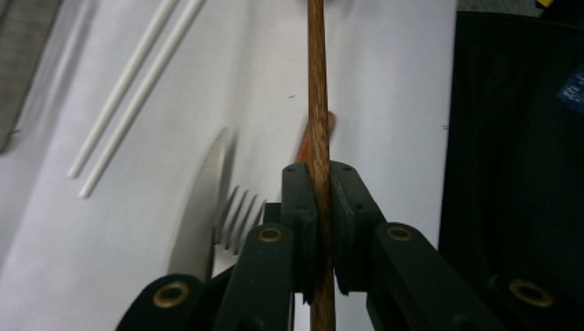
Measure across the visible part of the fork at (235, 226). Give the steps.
Actual size ≈ 4.7 cm
Edge pixels: (212, 274), (251, 197)
Size in pixels = √((251 − 212)² + (274 − 197)²) = 86 px
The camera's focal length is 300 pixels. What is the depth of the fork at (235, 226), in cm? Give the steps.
Distance = focal length × actual size ÷ size in pixels = 300 × 4.7 ÷ 86 = 16.4 cm
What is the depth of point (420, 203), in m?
0.174
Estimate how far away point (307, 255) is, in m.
0.076
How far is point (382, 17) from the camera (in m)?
0.202
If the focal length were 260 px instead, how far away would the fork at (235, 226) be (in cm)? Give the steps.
Distance = focal length × actual size ÷ size in pixels = 260 × 4.7 ÷ 86 = 14.2 cm
